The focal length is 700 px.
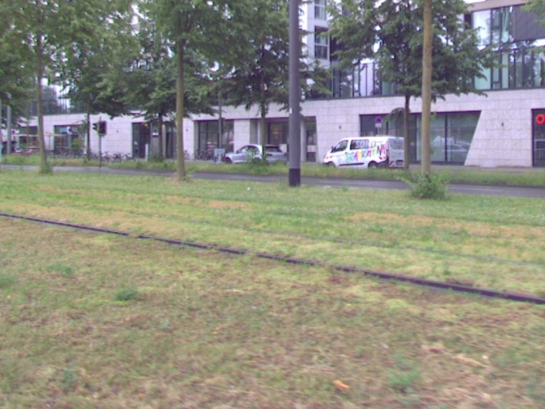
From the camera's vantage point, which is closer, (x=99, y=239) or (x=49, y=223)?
(x=99, y=239)

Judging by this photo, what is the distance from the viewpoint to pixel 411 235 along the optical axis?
975 centimetres

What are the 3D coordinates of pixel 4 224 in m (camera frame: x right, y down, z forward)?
(-4.60, 0.28, 13.01)

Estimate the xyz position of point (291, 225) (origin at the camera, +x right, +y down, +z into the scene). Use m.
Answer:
(0.34, 0.31, 11.54)

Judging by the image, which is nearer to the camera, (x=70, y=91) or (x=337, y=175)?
(x=337, y=175)

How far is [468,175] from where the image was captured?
28.3m

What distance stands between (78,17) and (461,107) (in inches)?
958

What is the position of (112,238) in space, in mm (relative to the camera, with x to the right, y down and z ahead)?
(-2250, 444, 10533)

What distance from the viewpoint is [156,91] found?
4382cm

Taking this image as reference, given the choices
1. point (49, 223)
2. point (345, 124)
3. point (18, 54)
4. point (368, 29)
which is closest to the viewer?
point (49, 223)

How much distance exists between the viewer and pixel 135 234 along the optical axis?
10826 millimetres

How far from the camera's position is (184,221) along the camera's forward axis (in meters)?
12.6

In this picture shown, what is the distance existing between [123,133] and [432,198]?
2486 inches

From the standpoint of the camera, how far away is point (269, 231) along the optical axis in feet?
35.8

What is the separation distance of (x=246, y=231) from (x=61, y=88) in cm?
4648

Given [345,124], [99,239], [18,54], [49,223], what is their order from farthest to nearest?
1. [345,124]
2. [18,54]
3. [49,223]
4. [99,239]

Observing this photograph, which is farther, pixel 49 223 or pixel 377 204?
pixel 377 204

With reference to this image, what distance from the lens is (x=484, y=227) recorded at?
35.2 feet

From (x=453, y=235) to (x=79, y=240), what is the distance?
17.6 ft

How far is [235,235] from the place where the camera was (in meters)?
10.3

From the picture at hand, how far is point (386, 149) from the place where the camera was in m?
34.8

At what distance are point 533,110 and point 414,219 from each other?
31.2 metres

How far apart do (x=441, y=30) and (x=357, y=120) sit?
19.0 meters
